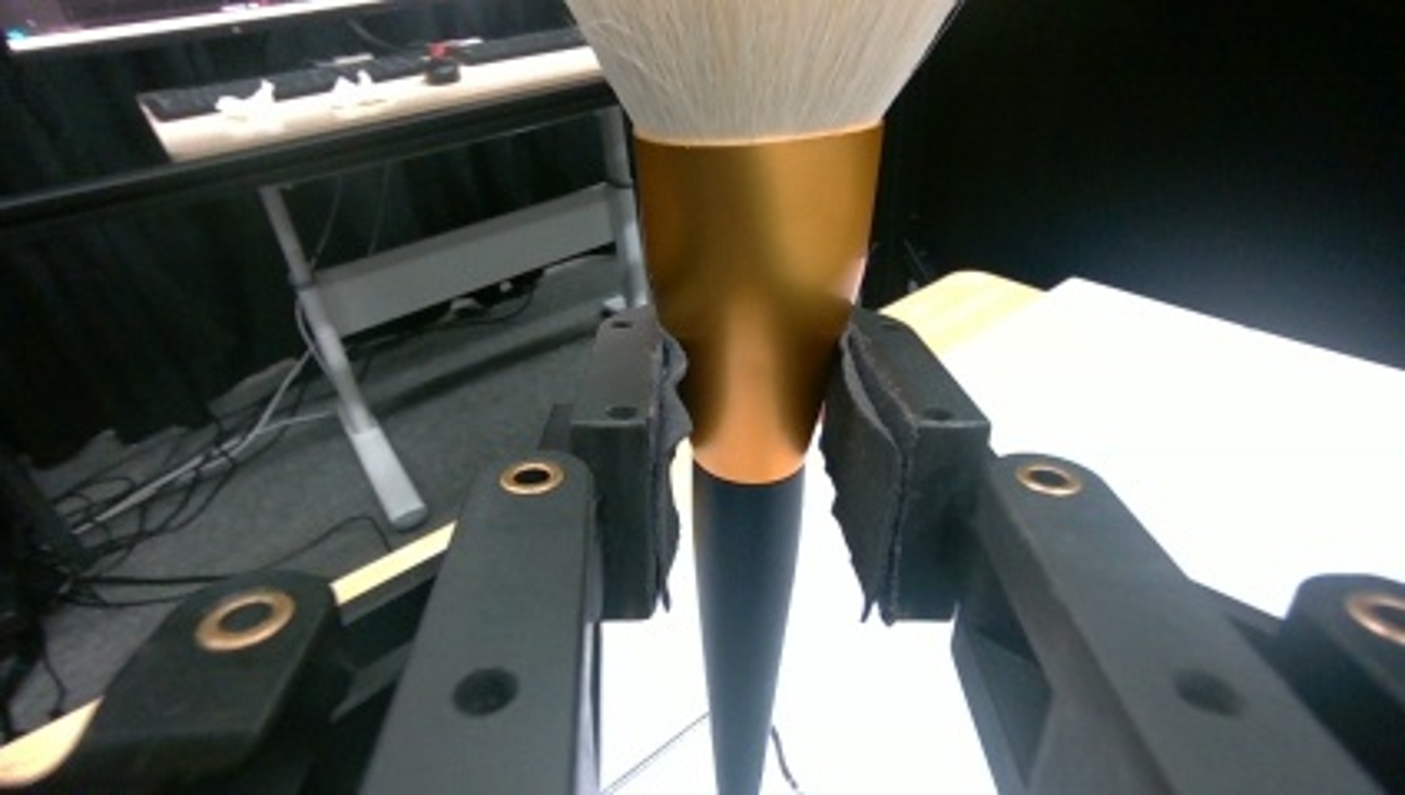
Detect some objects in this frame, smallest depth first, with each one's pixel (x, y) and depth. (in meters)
grey metal desk frame: [386, 286], 1.609 m
black curtain: [130, 326], 1.616 m

